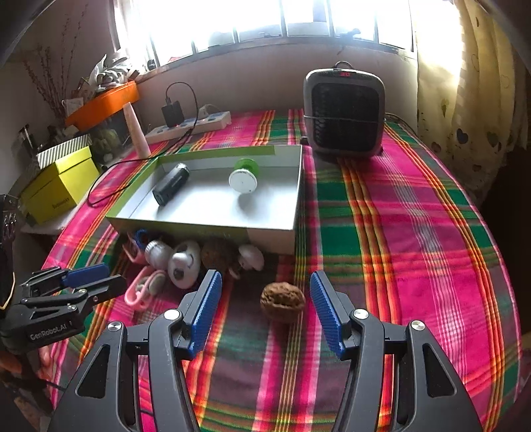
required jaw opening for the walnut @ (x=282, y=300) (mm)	31
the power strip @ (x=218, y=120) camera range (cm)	43
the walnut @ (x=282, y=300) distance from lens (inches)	5
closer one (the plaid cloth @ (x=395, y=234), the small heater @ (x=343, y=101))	plaid cloth
